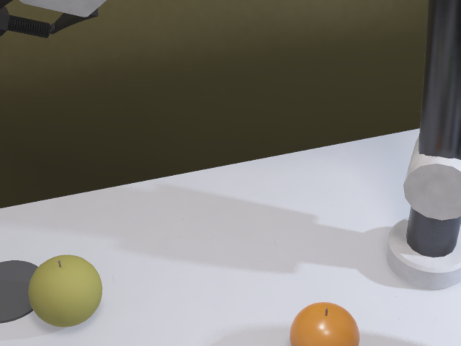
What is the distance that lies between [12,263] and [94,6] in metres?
0.34

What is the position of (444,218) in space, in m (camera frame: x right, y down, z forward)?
(0.238, 0.051, 0.870)

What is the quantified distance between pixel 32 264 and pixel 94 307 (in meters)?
0.14

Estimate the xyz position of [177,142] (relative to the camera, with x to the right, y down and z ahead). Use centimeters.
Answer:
(-9.2, -5.3, 136.0)

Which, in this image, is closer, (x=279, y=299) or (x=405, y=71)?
(x=279, y=299)

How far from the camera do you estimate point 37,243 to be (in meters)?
1.01

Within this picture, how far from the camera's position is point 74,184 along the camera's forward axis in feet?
4.44

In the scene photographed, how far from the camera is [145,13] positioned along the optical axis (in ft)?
3.93

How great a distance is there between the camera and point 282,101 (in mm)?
1371

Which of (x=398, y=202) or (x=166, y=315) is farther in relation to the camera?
(x=398, y=202)

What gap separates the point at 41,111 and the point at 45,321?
18.50 inches

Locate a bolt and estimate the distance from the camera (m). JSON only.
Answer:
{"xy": [22, 25], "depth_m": 0.960}

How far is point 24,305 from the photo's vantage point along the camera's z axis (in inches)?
36.27

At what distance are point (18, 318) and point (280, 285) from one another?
310 millimetres

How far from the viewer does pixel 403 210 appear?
1.04 meters

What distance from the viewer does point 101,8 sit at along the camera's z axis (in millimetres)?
1173

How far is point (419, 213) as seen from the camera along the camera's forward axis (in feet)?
2.95

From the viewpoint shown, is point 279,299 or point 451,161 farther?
point 279,299
